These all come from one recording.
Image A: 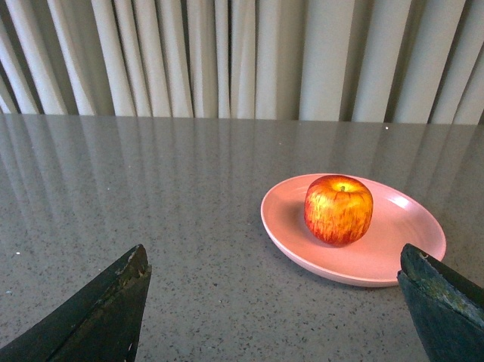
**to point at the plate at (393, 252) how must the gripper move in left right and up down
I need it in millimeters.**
153 mm to the right / 153 mm down

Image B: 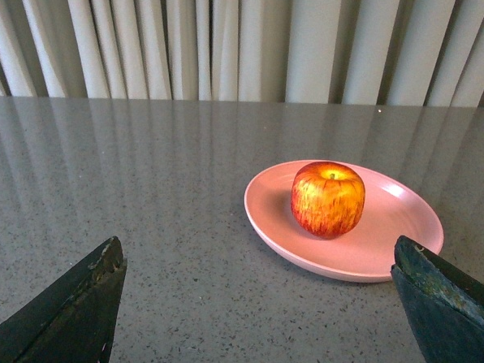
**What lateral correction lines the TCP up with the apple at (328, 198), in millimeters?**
85 mm to the right

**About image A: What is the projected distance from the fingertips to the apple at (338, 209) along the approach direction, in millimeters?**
approximately 163 mm

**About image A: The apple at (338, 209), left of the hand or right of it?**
right

